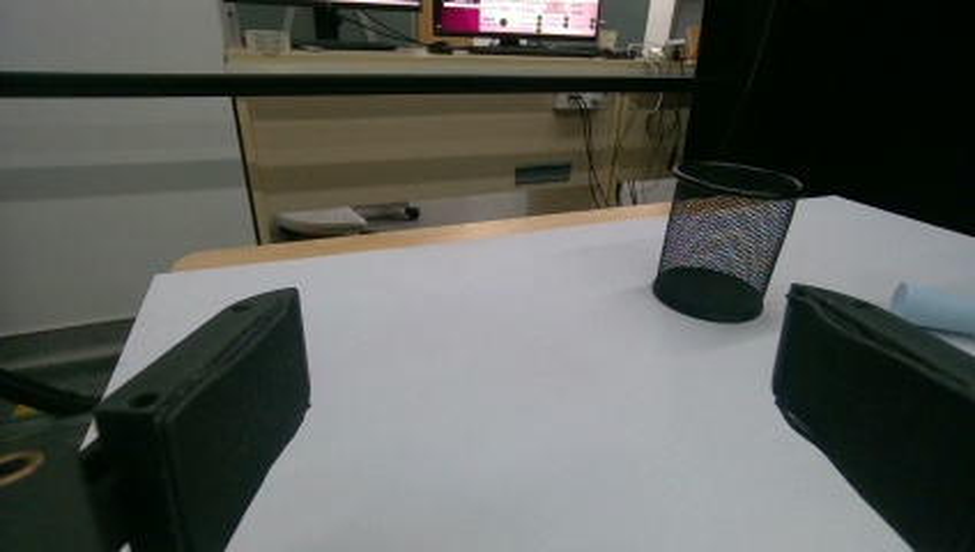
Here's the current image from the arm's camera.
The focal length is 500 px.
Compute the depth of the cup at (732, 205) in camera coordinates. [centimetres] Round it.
33 cm
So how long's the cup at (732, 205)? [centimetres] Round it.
12 cm
